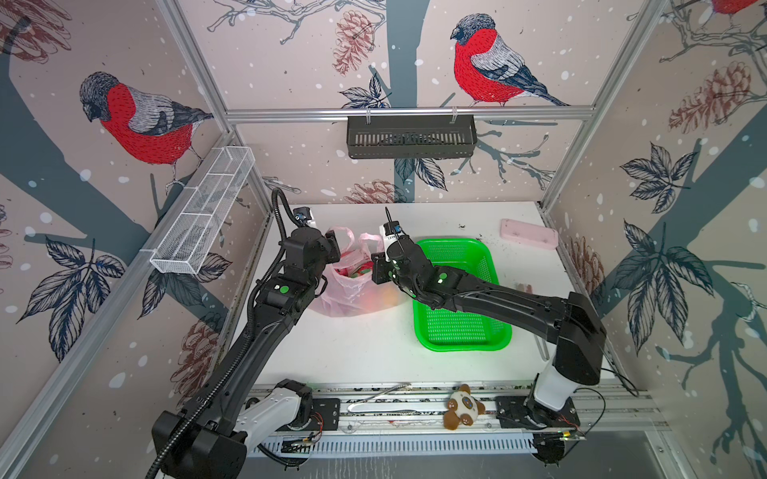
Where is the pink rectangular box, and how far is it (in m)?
(535, 235), 1.108 m
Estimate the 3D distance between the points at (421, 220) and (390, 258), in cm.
62.3
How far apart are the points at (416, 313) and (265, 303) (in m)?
0.450
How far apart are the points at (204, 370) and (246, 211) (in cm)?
56.8
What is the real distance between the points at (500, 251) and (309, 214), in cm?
75.4
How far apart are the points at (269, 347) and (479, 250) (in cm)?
70.6
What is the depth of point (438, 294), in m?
0.568
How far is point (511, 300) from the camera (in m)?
0.502
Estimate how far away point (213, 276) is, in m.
0.924
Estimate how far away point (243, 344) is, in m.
0.450
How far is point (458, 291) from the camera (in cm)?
54.7
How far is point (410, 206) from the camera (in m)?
1.249
